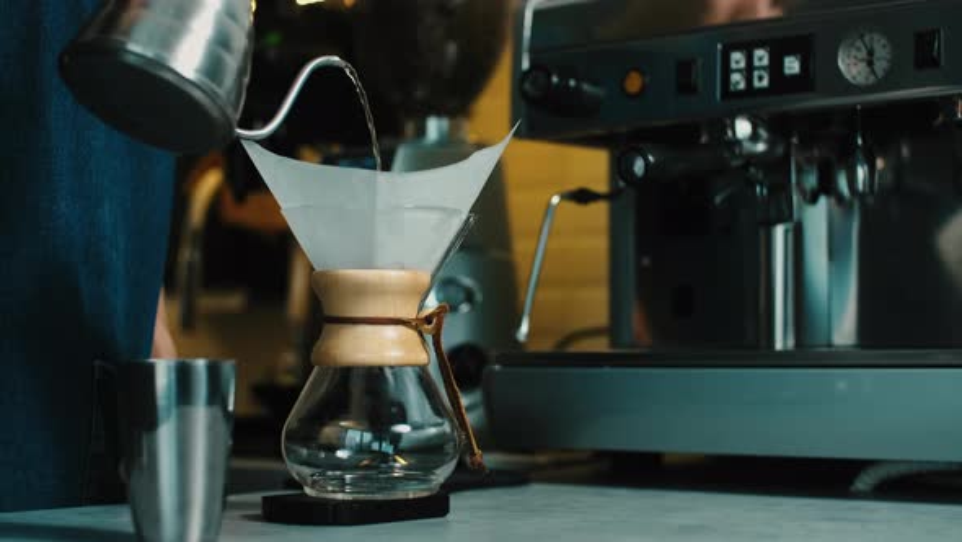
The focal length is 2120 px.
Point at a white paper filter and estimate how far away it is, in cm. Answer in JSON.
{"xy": [375, 208], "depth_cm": 156.2}
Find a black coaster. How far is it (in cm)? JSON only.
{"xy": [349, 510], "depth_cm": 155.8}
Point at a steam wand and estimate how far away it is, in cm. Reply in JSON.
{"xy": [543, 244], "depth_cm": 203.1}
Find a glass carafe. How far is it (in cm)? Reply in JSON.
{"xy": [370, 395], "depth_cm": 155.9}
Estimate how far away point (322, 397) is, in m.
1.565
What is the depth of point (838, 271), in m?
2.058
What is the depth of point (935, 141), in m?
2.001
